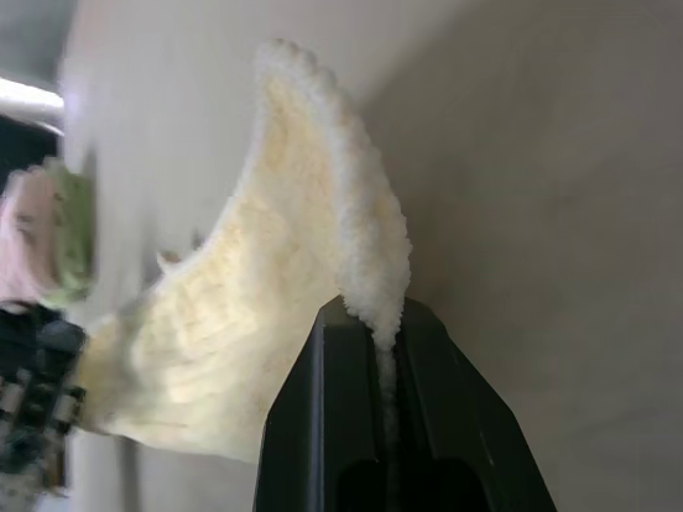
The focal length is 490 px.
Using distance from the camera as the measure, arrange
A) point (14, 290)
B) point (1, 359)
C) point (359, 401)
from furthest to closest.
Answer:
point (14, 290), point (1, 359), point (359, 401)

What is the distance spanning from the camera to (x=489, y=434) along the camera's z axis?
63mm

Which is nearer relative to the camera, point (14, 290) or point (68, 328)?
point (68, 328)

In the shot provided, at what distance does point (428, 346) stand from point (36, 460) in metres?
0.394

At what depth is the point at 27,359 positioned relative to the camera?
337mm

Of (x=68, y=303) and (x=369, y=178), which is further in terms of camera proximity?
(x=68, y=303)

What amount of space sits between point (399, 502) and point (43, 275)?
59.1cm

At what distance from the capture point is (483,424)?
0.209 feet

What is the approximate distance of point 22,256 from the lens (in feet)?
1.728

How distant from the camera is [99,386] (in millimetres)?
345

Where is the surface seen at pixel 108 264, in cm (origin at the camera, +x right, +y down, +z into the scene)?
(-24.2, 0.8, 49.2)

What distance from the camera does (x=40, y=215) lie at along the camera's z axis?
0.543 meters

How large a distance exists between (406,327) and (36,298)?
61.5cm

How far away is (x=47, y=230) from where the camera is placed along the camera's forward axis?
0.550 m

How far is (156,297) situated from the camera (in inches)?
10.69

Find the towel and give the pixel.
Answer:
(261, 307)

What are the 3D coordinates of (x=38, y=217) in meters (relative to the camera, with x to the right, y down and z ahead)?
(-0.350, -0.045, 0.542)
